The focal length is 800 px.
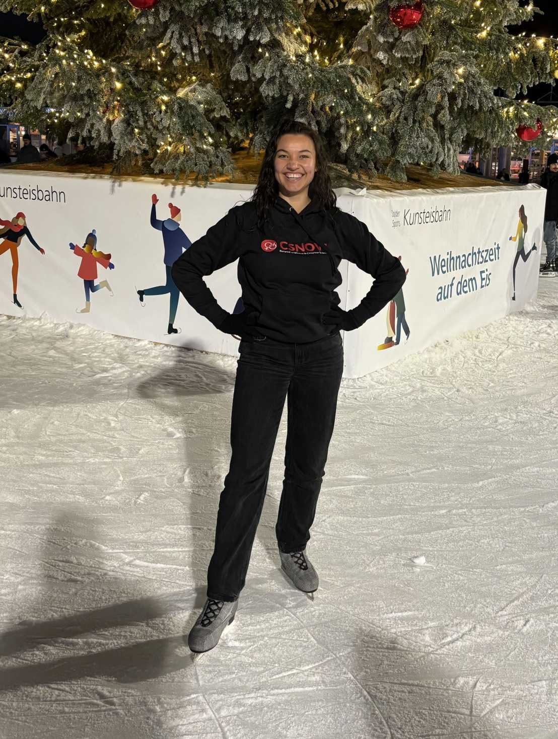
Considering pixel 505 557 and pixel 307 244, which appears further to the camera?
pixel 505 557

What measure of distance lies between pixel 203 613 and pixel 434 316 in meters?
5.09

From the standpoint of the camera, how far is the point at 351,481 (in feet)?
14.3

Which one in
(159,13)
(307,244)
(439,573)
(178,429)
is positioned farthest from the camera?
(159,13)

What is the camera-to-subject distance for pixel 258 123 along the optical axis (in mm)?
7465

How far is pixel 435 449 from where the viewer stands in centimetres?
489

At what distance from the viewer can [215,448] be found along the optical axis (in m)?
4.78

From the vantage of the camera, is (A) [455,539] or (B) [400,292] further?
(B) [400,292]

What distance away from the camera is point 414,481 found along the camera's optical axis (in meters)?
4.39

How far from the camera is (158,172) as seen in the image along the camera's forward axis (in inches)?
298

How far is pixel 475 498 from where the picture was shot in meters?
4.18

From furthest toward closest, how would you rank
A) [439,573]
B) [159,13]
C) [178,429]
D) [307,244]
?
[159,13] → [178,429] → [439,573] → [307,244]

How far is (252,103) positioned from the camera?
7820 millimetres

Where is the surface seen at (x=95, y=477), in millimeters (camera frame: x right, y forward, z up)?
(-987, 4312, -581)

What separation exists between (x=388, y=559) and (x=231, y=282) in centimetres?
362

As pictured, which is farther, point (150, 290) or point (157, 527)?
point (150, 290)

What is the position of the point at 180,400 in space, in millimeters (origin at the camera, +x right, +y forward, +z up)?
(-697, 5676, -223)

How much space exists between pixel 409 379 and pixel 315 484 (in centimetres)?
353

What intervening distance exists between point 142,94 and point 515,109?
12.2 feet

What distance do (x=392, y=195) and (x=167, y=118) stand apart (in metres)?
1.96

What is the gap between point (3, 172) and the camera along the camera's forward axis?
8.04 metres

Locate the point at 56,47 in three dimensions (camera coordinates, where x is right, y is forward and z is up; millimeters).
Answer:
(-1950, 7016, 2823)

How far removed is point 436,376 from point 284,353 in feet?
13.1
